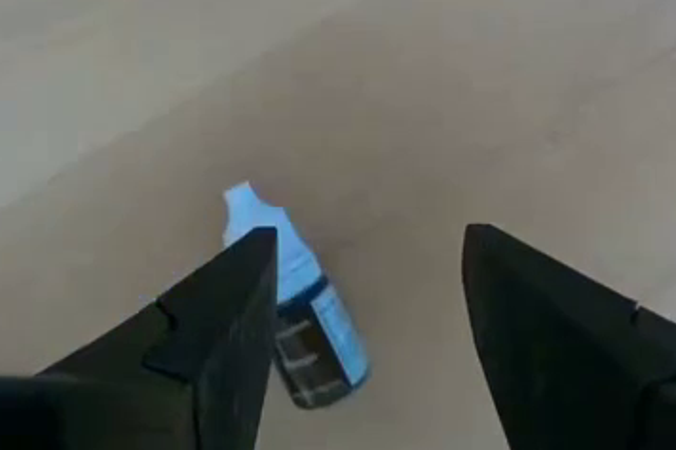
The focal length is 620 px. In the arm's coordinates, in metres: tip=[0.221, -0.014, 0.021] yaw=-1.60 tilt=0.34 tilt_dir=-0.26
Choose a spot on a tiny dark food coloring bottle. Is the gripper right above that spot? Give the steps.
Tiny dark food coloring bottle: pixel (318, 344)
Going straight down, the gripper lands at: (330, 225)
Gap right in the image ~ -0.004 m
Gap up in the image ~ -0.022 m
Image right, in the arm's axes = (cos(yaw), sin(yaw)) = (cos(-1.60), sin(-1.60)) = (-0.029, -1.000)
Image up, in the arm's axes = (-sin(yaw), cos(yaw)) = (1.000, -0.029)
Move = gap right * image right + gap up * image up = -0.004 * (-0.029, -1.000) + (-0.022) * (1.000, -0.029) = (-0.022, 0.005) m
Target = tip + move = (0.221, -0.014) + (-0.022, 0.005) = (0.199, -0.009) m
Length of the move = sqrt((-0.022)**2 + 0.005**2) = 0.023 m
Lined up (within 0.02 m)? 0.023 >= 0.02, so no
